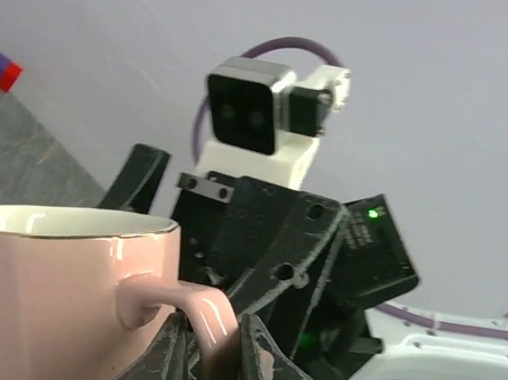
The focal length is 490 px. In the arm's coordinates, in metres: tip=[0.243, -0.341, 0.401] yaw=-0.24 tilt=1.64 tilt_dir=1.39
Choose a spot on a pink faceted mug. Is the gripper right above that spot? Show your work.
Pink faceted mug: at (54, 289)
Spot straight below the gripper: below the image
Offset right in the image ≈ -0.045 m
Offset up in the image ≈ -0.002 m
Image right, in the arm's axes = (cos(yaw), sin(yaw)) = (cos(-0.24), sin(-0.24)) = (0.971, -0.238)
Image up, in the arm's axes = (-sin(yaw), cos(yaw)) = (0.238, 0.971)
Move = offset right * image right + offset up * image up = -0.045 * (0.971, -0.238) + (-0.002) * (0.238, 0.971) = (-0.044, 0.009) m
Goal = tip + move = (0.243, -0.341) + (-0.044, 0.009) = (0.199, -0.332) m
Length of the move = sqrt((-0.044)^2 + 0.009^2) = 0.045 m
Lined up (within 0.02 m)? 0.045 >= 0.02, so no
